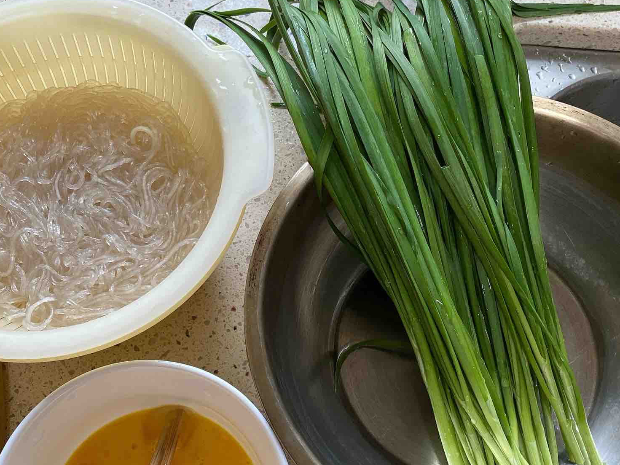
From where this photo was taken, how far away is the soaked vermicelli noodle at <75, 203> in inches?
19.9 inches
Taking depth into account, what's the distance between the bundle of chives at <436, 188> and the colander handle at <245, 121> in inches?
4.4 inches
What is the true length of the colander handle at <245, 121>, not its size in pixels in inches?
3.1 inches
What's the distance to the bundle of chives at <436, 188> from the camera position in inches?
18.5 inches
